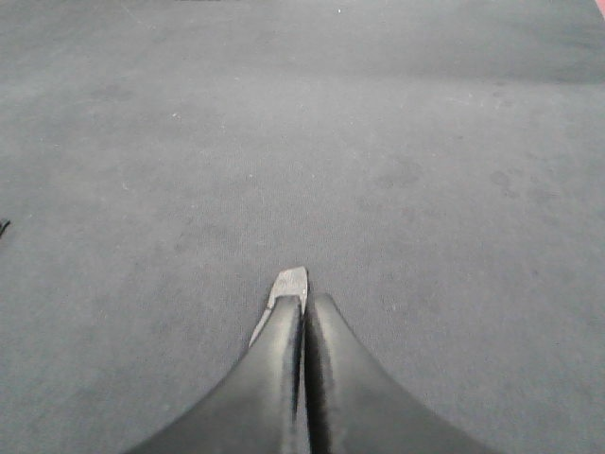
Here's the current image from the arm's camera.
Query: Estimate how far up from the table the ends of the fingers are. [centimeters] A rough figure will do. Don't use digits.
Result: twenty-three centimetres
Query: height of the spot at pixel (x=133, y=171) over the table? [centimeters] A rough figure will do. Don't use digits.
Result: zero centimetres
